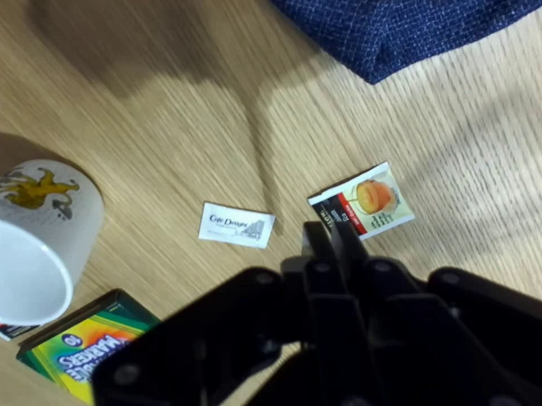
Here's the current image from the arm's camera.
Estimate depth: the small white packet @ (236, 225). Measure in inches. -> 13.0 inches
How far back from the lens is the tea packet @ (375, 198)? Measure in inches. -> 12.3 inches
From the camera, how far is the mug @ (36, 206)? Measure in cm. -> 25.3 centimetres
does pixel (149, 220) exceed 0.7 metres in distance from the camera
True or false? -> false
